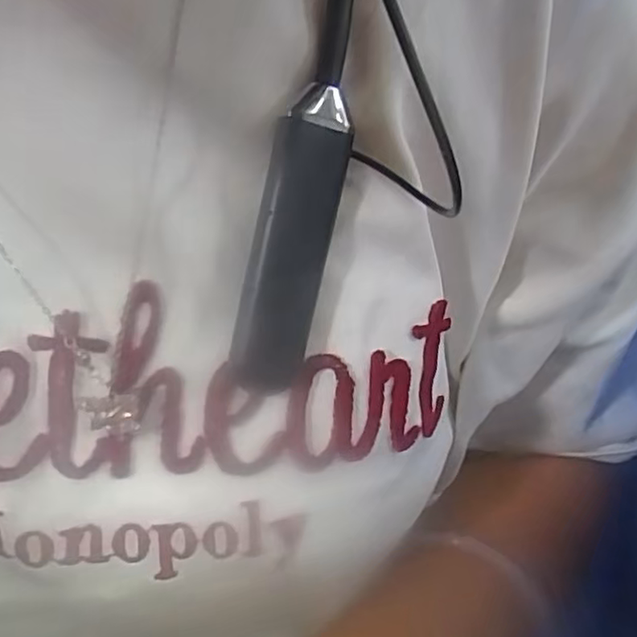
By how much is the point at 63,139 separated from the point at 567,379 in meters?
0.184

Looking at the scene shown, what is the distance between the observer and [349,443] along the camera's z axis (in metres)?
0.162

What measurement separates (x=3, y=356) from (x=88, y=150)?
0.171 feet

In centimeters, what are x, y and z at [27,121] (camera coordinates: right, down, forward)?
(-6.3, -4.3, 13.8)

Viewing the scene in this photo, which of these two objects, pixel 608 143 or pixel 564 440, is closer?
pixel 608 143

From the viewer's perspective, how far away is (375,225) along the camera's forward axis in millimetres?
156

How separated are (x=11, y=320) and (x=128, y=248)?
3.2 cm

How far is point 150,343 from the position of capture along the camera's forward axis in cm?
15.7

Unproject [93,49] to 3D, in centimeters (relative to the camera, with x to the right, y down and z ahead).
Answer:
(-4.8, -5.7, 13.5)

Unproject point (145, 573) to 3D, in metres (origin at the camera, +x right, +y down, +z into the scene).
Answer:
(-0.043, 0.063, 0.157)

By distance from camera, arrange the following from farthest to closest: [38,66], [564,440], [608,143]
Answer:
1. [564,440]
2. [608,143]
3. [38,66]

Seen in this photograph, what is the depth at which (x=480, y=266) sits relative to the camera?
0.181 meters

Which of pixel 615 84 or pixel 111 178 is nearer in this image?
pixel 111 178

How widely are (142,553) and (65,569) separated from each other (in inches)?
0.72

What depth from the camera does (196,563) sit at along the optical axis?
6.28 inches

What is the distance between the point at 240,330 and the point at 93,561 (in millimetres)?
68

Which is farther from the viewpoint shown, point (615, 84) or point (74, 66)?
point (615, 84)

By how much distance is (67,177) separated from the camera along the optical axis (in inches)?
5.68

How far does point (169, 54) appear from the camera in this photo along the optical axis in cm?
13.8

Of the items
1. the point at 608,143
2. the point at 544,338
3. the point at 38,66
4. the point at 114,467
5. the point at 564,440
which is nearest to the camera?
the point at 38,66

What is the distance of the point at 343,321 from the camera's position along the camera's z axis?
0.158 m

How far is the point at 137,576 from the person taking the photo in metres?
0.157

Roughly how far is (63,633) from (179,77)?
14.3 centimetres
